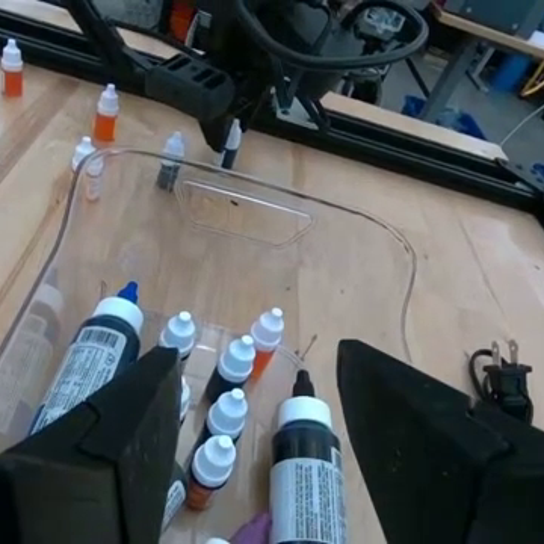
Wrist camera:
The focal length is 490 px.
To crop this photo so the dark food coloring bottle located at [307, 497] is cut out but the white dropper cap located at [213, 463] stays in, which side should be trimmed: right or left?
Right.
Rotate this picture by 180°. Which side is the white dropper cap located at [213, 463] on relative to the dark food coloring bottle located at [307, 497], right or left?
Right.
